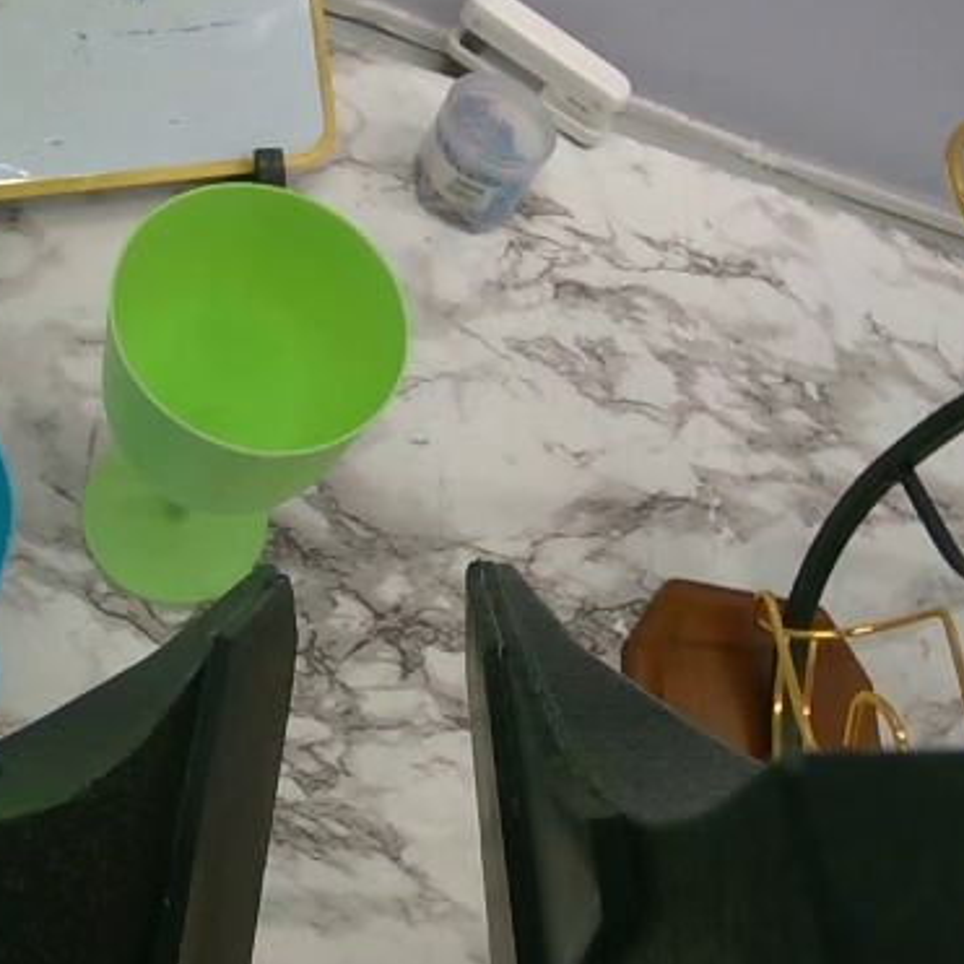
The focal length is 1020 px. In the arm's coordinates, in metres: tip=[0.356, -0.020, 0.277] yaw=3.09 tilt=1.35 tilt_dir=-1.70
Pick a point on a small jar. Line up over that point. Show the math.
Small jar: pixel (489, 139)
Where the gripper would land: (142, 810)
Offset right in the image ≈ 0.119 m
Offset up in the image ≈ 0.308 m
Image right, in the arm's axes = (cos(yaw), sin(yaw)) = (cos(3.09), sin(3.09)) = (-0.999, 0.052)
Image up, in the arm's axes = (-sin(yaw), cos(yaw)) = (-0.052, -0.999)
Move = offset right × image right + offset up × image up = 0.119 × (-0.999, 0.052) + 0.308 × (-0.052, -0.999) = (-0.135, -0.302) m
New position = tip + move = (0.356, -0.020) + (-0.135, -0.302) = (0.221, -0.322) m
Length of the move = √((-0.135)² + (-0.302)²) = 0.331 m
Lined up already (within 0.02 m)? 0.331 ≥ 0.02, so no
